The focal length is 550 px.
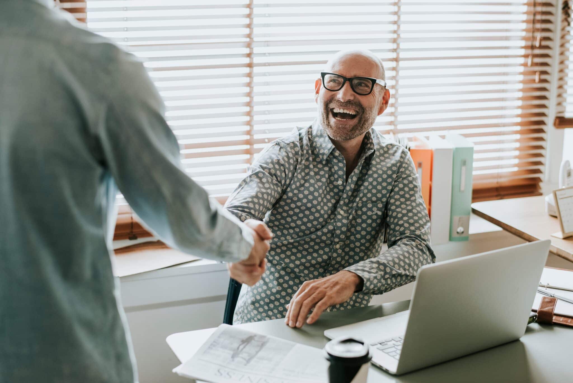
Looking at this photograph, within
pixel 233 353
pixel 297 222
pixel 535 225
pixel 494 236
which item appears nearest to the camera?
pixel 233 353

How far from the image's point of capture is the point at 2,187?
0.63 metres

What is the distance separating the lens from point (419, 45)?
2.58m

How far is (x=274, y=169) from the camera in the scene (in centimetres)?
173

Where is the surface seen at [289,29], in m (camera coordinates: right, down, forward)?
(0.01, -0.69, 2.36)

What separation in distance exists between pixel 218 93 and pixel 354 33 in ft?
2.22

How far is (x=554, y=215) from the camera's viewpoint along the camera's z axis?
2.26 metres

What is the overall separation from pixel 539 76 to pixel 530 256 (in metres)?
1.98

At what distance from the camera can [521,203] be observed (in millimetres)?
2471

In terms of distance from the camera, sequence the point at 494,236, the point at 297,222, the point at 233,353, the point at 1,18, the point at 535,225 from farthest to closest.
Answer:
1. the point at 494,236
2. the point at 535,225
3. the point at 297,222
4. the point at 233,353
5. the point at 1,18

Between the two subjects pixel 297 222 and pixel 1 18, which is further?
pixel 297 222

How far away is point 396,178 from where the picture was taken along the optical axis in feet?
5.90

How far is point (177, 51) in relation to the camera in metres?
2.23

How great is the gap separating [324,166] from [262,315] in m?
0.52

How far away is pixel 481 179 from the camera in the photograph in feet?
9.09

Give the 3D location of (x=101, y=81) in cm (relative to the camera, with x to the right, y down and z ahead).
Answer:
(-22, -13, 65)

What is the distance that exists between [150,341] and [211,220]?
4.78 feet

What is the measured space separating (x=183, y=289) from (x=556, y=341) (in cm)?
135

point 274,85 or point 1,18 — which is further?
point 274,85

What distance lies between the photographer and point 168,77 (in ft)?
7.24

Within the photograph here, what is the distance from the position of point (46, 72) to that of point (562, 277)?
144 centimetres

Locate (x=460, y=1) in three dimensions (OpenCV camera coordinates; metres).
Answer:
(0.82, -0.89, 2.59)
